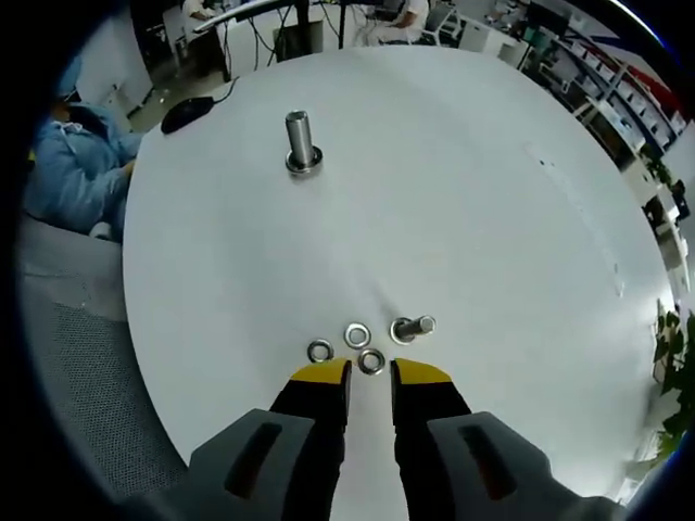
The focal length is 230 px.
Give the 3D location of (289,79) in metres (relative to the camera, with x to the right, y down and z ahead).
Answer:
(-0.129, -0.315, 0.297)

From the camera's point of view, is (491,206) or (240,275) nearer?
(240,275)

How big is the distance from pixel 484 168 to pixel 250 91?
38.9 cm

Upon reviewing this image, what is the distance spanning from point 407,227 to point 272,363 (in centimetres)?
15.6

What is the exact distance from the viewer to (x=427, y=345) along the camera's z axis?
16.0 cm

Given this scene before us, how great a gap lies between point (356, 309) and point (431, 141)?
0.21m

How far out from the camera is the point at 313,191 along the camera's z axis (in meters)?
0.20

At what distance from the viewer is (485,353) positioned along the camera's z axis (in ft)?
0.52

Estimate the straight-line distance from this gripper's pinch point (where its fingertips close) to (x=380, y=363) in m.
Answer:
0.03

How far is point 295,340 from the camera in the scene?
0.16 meters

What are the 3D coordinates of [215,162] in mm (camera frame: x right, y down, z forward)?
(-177, -117, 217)

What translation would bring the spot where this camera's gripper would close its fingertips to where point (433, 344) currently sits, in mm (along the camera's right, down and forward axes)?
(42, 10, 33)

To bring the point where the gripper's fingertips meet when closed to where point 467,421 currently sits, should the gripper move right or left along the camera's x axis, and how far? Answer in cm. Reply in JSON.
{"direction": "right", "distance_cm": 1.9}

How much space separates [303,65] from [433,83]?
0.26 metres

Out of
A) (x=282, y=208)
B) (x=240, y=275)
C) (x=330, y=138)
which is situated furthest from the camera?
(x=330, y=138)

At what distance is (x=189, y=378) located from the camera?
13.4 cm

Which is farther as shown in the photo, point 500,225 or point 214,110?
point 214,110

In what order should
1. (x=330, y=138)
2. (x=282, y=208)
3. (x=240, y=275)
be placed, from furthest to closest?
(x=330, y=138), (x=282, y=208), (x=240, y=275)

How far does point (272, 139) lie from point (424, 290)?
0.23m

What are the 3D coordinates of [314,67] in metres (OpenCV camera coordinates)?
(-0.093, -0.365, 0.318)

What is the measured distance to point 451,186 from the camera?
21.7 cm

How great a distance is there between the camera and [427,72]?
1.105 ft

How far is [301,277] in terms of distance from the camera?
174 mm

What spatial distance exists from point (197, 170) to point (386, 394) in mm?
309

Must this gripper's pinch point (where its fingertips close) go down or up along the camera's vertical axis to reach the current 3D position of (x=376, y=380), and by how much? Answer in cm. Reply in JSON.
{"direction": "down", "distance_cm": 3.2}

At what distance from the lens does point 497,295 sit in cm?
17.7
